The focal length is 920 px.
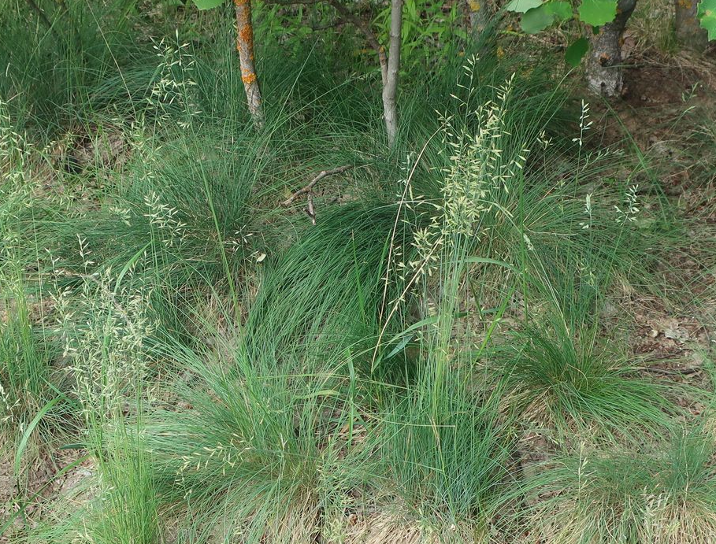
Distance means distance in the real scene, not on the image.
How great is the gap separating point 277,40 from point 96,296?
65.7 inches

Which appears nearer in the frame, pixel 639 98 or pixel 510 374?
pixel 510 374

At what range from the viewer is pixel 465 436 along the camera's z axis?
2.55 m

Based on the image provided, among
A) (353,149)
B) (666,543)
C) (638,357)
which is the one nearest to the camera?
(666,543)

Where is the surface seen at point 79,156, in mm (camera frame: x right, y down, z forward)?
(-1200, -498, 3962)

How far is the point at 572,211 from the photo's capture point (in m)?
3.31

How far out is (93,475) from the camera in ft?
8.66

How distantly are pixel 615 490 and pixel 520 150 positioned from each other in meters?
1.39

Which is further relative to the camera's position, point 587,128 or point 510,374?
point 587,128

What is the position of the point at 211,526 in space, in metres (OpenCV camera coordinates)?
(-0.41, 0.72, 2.54)

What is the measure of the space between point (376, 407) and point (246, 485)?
473 mm

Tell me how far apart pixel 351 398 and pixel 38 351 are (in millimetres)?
1200

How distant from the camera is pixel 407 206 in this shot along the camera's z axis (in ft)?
10.3

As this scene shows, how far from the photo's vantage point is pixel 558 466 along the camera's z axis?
265 cm

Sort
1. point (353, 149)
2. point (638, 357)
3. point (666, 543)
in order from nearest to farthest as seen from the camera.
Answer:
point (666, 543) < point (638, 357) < point (353, 149)

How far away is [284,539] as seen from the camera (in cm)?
250

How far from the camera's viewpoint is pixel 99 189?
3601mm

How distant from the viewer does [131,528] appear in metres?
2.34

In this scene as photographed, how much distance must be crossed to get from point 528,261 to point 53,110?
2.25 meters

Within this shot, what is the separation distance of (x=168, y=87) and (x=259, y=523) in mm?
2100

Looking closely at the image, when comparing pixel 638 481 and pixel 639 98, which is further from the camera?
pixel 639 98

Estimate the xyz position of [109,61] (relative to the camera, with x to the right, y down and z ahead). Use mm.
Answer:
(-1096, -926, 4093)

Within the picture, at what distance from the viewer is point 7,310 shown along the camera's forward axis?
298 cm
